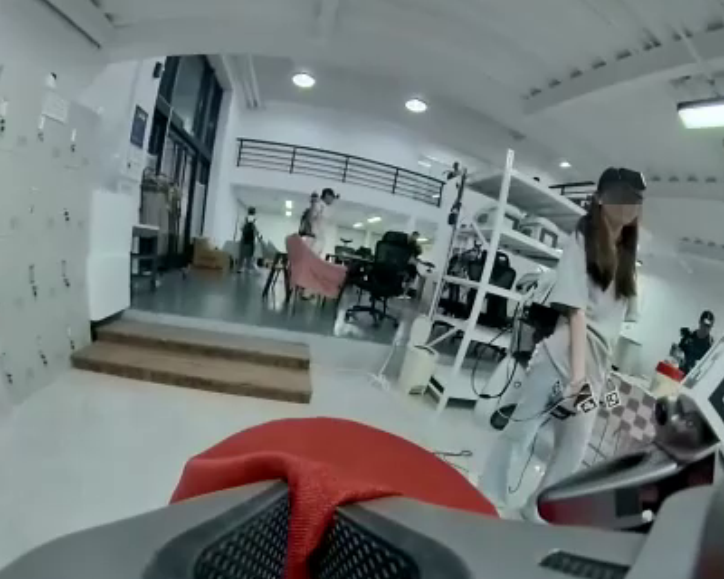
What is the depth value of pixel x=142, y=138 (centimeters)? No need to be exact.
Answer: about 233cm
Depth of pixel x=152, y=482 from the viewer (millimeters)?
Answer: about 677mm
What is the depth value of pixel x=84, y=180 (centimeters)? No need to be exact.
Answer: about 120cm
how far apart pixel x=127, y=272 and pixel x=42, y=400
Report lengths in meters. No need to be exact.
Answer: about 1.27m
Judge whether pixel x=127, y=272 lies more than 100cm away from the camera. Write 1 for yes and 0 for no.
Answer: 1
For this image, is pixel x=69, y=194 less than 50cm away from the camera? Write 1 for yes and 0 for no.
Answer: 0
